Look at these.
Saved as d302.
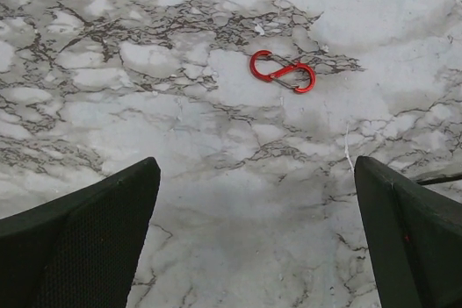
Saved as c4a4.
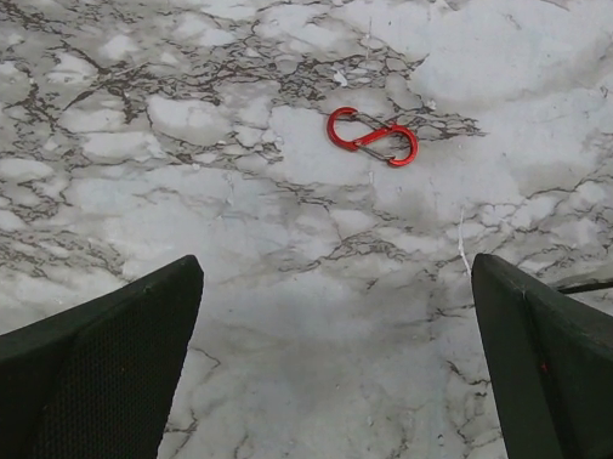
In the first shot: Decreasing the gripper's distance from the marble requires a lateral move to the left.
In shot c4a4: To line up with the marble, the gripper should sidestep left.
